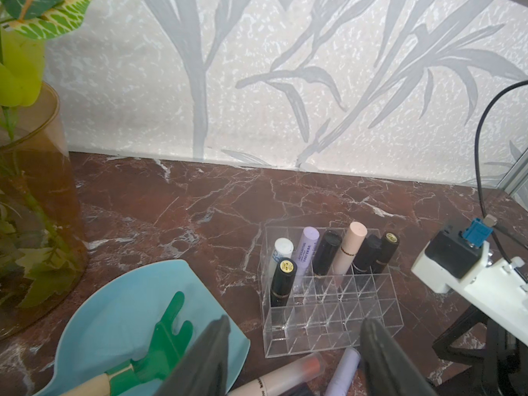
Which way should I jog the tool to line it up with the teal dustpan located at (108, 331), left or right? left
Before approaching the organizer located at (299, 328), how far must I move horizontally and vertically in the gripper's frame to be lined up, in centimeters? right 0.6 centimeters, down 17.1 centimeters
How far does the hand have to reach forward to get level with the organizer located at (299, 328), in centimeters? roughly 12.5 centimeters
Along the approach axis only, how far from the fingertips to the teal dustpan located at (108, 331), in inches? roughly 3.7 inches
